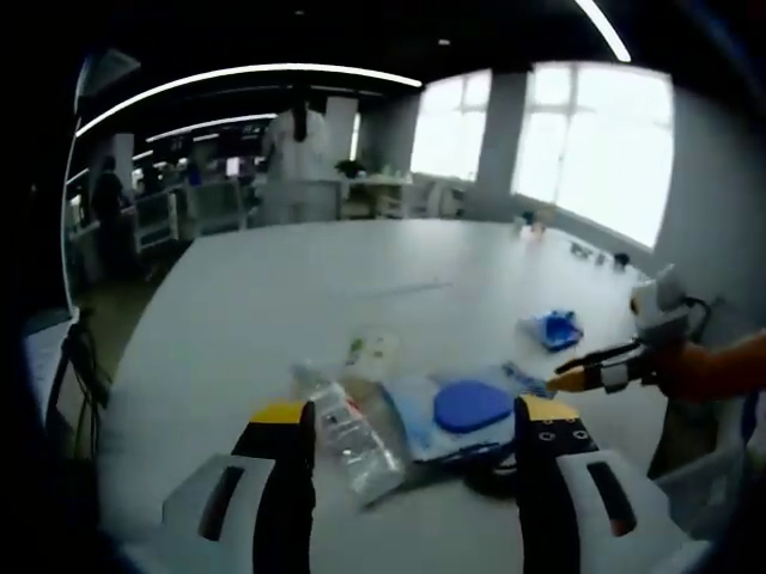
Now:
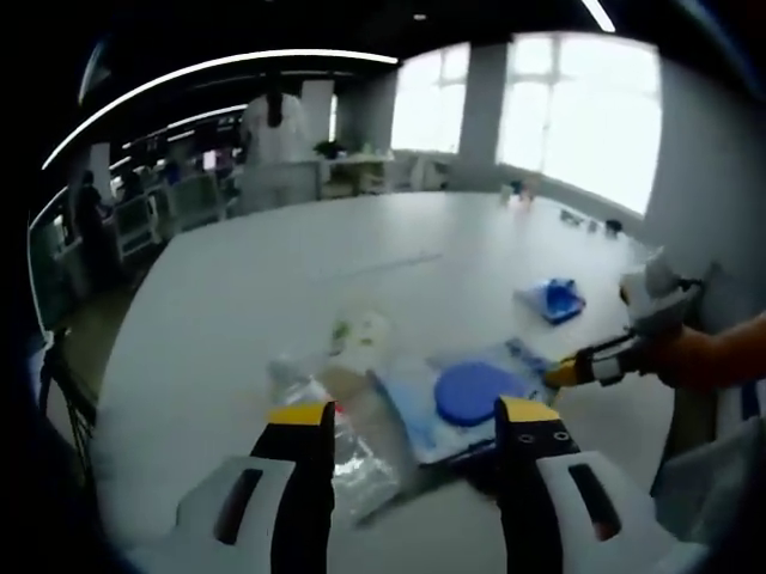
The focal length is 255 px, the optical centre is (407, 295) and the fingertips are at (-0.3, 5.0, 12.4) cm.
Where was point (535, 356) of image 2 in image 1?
[529, 376]
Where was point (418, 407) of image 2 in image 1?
[418, 414]
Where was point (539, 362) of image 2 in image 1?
[532, 381]
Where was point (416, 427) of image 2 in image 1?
[414, 431]
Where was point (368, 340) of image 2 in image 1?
[379, 352]
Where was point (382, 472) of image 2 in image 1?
[390, 463]
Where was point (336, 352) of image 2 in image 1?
[352, 361]
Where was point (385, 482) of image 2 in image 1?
[392, 472]
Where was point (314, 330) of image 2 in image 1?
[329, 343]
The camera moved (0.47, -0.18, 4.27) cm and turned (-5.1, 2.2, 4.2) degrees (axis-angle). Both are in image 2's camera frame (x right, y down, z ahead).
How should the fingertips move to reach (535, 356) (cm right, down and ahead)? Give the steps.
In image 1: (529, 376)
Lens distortion: too large to triangulate
Depth ≈ 29.0 cm
Right of the camera ≈ 16.4 cm
Down from the camera ≈ 7.9 cm
From the fingertips = (right, down, depth) - fingertips = (16.4, 7.9, 29.0) - (-0.3, 5.0, 12.4) = (16.7, 2.9, 16.6) cm
Is that point where the fingertips would close? no
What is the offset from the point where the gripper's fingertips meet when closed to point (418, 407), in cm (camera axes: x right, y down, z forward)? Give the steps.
In image 1: (418, 414)
Lens distortion: too large to triangulate
Depth ≈ 21.4 cm
Right of the camera ≈ 1.0 cm
Down from the camera ≈ 10.1 cm
From the fingertips = (right, down, depth) - fingertips = (1.0, 10.1, 21.4) - (-0.3, 5.0, 12.4) = (1.3, 5.1, 9.0) cm
Is that point where the fingertips would close? no
